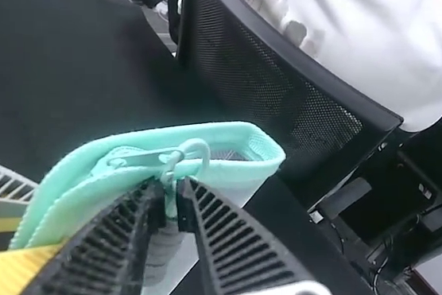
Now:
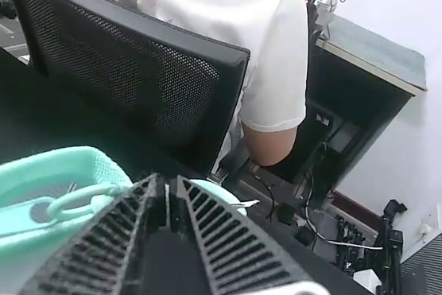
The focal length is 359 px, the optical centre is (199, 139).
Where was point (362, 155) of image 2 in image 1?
out of view
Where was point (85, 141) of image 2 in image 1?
hidden
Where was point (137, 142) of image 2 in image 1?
hidden
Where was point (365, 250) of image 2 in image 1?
out of view
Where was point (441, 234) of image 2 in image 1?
out of view
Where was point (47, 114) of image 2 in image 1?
[190, 115]
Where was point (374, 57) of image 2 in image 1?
out of view
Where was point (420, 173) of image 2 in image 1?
out of view
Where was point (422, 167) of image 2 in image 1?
out of view
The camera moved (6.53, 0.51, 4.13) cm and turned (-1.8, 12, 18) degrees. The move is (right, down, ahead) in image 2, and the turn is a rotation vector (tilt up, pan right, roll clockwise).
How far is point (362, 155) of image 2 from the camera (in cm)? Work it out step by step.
In image 1: out of view, so can't triangulate
Depth by eye ~ 164.2 cm
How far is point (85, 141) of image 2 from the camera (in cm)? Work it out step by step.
In image 1: hidden, so can't triangulate
Depth by eye ~ 45.9 cm
